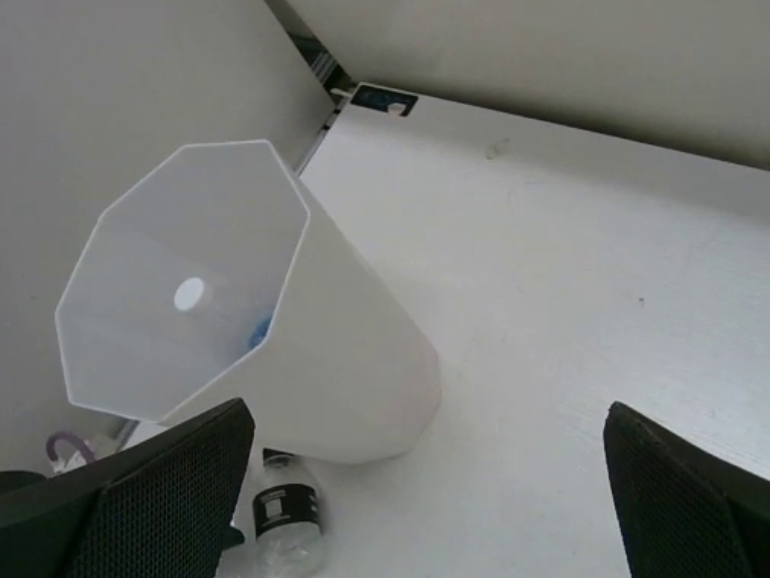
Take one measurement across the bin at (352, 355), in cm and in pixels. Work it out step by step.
Real size ≈ 27.9 cm
Opposite edges: (81, 254), (415, 326)
Size in pixels = sqrt((415 - 81)^2 + (326 - 254)^2) = 342 px
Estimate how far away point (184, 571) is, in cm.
11.5
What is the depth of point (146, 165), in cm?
72.3
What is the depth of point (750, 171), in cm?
57.4
